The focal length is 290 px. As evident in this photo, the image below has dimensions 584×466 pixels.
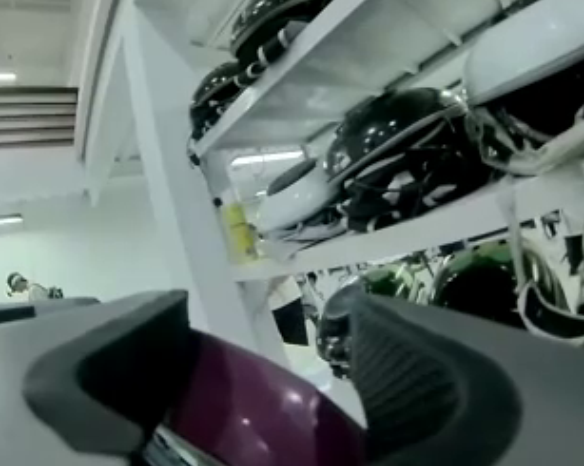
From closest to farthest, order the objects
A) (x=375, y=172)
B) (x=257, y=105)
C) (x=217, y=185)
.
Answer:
1. (x=375, y=172)
2. (x=257, y=105)
3. (x=217, y=185)

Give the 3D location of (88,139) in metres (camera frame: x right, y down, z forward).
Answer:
(-1.930, -0.784, 2.237)

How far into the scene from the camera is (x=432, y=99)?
1.627 feet

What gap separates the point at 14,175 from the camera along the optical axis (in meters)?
2.390

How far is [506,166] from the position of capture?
1.335ft

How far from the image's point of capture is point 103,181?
2883mm

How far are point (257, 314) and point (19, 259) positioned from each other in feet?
13.295

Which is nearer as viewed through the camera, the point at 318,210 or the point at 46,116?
the point at 318,210

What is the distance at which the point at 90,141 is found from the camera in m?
2.157

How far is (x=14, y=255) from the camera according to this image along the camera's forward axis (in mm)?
2988

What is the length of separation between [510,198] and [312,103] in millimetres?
656

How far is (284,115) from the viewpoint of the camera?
83.1 cm

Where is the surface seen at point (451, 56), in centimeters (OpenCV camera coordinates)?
(53.1, -53.1, 74.4)

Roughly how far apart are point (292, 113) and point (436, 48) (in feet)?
1.690

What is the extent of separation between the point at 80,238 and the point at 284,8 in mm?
4337

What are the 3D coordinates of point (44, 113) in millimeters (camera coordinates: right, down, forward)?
(-2893, -1217, 2456)

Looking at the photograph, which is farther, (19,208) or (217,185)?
(19,208)

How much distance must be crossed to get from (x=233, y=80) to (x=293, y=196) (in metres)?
0.391

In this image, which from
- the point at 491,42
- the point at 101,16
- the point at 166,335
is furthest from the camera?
the point at 101,16

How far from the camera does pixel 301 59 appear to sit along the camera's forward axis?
512 mm

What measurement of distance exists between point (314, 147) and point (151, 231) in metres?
3.748

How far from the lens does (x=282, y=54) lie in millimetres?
522

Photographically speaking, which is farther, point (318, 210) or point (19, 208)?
point (19, 208)
